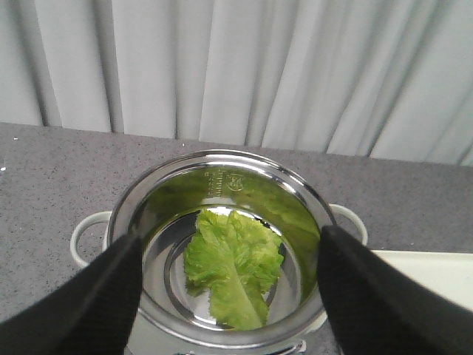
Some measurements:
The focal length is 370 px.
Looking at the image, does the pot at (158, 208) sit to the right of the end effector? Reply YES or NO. NO.
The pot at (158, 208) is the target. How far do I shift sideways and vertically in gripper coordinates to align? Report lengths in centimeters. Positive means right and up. -7.8, -13.6
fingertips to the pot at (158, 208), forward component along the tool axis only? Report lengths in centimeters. 27.9
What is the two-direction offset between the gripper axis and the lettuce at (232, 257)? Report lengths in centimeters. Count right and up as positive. 0.8, -17.8
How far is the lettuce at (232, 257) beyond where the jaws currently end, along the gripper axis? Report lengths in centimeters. 24.3
